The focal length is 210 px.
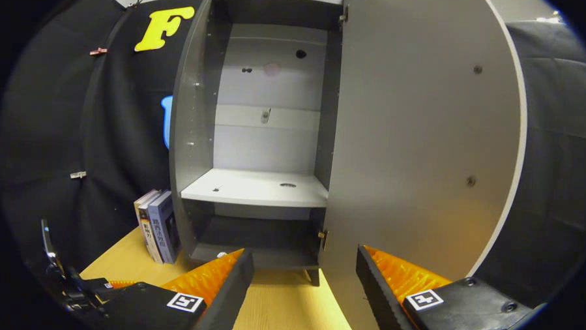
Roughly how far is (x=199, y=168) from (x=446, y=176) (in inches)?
20.99

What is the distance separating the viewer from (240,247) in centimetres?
52.9

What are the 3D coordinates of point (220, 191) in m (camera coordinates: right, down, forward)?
(-0.163, 0.068, 0.448)

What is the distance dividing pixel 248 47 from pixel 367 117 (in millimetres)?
530

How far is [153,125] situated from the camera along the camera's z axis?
71.1cm

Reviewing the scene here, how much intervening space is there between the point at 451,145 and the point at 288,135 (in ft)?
1.806

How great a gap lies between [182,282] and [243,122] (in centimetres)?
59.6

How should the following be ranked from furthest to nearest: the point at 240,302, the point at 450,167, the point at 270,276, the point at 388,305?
the point at 270,276
the point at 450,167
the point at 240,302
the point at 388,305

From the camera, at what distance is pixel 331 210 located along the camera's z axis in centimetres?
42.3

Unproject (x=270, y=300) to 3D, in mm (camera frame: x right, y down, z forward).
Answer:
(-62, 395, 433)

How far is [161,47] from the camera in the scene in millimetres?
640

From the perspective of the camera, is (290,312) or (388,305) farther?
(290,312)

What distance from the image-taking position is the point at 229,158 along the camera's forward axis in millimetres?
651

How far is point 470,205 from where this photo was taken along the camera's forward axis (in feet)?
0.374

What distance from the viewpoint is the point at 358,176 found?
316 mm

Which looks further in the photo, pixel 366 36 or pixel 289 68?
pixel 289 68

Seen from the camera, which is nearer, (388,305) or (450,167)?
(388,305)

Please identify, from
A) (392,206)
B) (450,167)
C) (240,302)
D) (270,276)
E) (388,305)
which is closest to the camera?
(388,305)

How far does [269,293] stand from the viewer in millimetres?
461

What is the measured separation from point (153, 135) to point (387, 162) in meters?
0.852

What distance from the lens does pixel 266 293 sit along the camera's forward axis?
459 millimetres

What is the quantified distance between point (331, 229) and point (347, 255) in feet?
0.302

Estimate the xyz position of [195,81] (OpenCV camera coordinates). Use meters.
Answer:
(-0.225, -0.213, 0.406)
